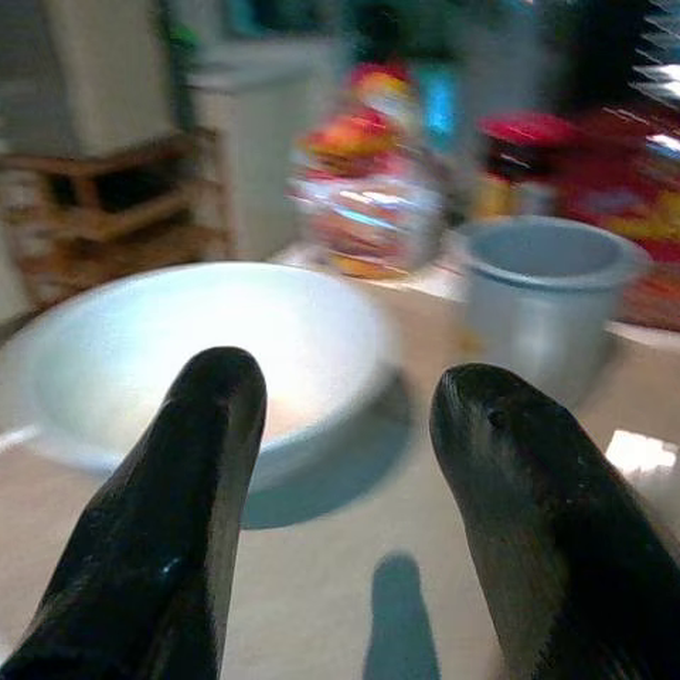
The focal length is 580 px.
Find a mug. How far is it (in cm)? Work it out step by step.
Location: (547, 291)
Endpoints: (460, 257), (606, 328)
Size in pixels = √((606 − 460)² + (328 − 257)²) = 162 px
Physical size ≈ 7.6 cm
Depth = focal length × physical size / size in pixels = 580 × 7.6 / 162 = 27.2 cm
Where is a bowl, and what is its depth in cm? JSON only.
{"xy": [167, 333], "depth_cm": 29.0}
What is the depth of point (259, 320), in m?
0.30
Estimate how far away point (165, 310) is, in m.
0.29
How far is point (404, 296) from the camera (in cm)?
42.8
